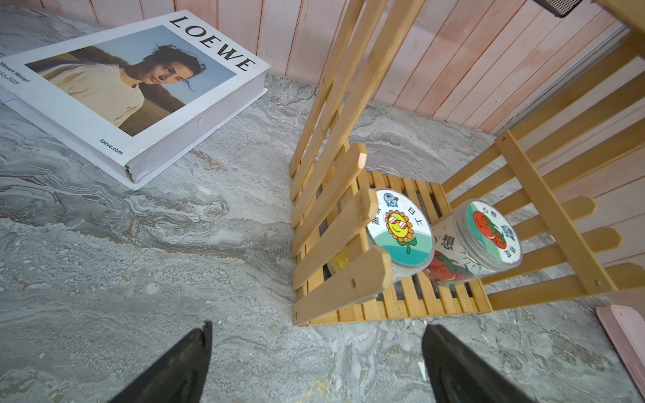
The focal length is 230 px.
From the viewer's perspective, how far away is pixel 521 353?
1.067ft

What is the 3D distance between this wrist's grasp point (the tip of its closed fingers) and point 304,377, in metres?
0.16

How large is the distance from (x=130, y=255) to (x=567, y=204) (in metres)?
0.47

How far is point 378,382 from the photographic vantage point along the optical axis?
240 mm

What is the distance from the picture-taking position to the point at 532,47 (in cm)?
50.5

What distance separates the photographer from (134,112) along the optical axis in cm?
25.0

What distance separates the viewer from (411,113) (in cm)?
55.2

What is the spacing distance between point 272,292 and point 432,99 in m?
0.58

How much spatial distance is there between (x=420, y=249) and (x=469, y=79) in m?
0.54

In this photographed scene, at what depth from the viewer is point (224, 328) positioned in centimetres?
21.8

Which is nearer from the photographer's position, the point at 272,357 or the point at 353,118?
the point at 353,118

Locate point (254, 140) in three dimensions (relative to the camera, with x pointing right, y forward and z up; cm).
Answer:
(-9.4, 34.2, 9.3)

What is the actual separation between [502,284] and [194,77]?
0.56 m

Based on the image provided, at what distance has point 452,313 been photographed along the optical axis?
0.29 meters

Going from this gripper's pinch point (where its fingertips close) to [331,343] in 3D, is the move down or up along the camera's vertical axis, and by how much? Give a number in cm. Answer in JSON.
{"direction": "down", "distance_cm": 8.8}

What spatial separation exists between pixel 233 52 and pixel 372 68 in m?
0.31

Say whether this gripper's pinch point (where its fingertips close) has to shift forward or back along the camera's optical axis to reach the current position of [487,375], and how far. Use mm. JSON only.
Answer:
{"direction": "back", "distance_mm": 30}

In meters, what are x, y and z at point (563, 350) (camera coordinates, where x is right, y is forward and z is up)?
(0.391, 0.356, -0.214)

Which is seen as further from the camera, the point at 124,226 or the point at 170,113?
the point at 170,113

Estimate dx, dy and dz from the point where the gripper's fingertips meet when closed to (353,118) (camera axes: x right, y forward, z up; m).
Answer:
(0.026, 0.066, 0.108)

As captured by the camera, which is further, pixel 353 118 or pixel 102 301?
pixel 102 301

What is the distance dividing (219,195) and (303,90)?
27.3 centimetres

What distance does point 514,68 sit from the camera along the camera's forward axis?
1.765 feet

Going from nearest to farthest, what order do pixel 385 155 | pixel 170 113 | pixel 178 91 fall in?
pixel 170 113 → pixel 178 91 → pixel 385 155

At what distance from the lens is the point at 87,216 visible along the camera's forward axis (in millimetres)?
224

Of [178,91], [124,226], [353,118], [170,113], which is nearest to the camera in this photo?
[353,118]

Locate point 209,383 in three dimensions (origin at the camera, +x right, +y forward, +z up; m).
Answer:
(-0.092, 0.194, -0.143)
